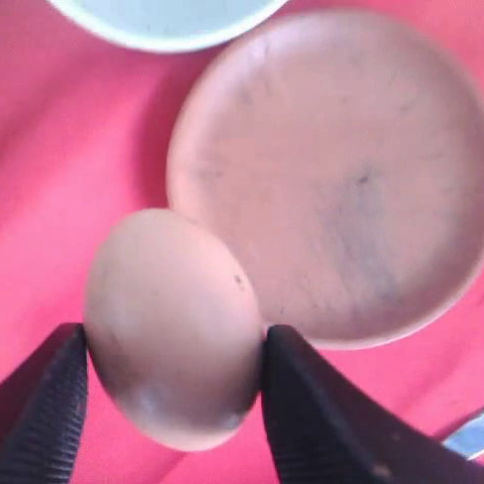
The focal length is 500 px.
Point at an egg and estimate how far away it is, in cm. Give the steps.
Position in the image: (175, 330)
Edges: (144, 211), (203, 449)
Apparent span = sqrt((203 - 144)**2 + (449 - 211)**2) = 245 px
Real span ~ 5.6 cm
Depth = focal length * real span / apparent span = 500 * 5.6 / 245 = 11.4 cm
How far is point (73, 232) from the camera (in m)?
0.234
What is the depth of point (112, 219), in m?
0.235
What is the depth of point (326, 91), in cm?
23.4
